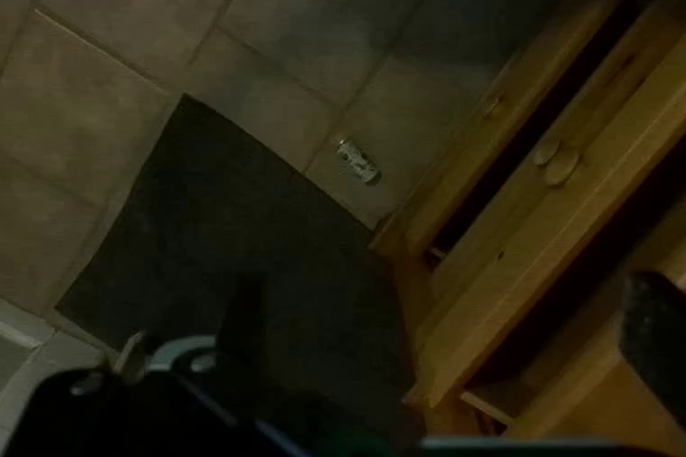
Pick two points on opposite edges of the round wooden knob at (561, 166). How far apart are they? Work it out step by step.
True span ≈ 4.4 cm
Edges: (546, 185), (574, 150)
Apparent span = √((574 − 546)² + (185 − 150)²) = 45 px
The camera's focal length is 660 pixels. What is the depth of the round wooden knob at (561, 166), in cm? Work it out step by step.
Depth = focal length × true span / apparent span = 660 × 4.4 / 45 = 64.5 cm
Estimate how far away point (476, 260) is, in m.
0.825
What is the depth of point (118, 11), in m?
1.308
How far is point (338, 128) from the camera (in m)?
1.369
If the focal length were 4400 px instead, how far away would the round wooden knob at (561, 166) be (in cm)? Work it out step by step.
Depth = focal length × true span / apparent span = 4400 × 4.4 / 45 = 430.2 cm
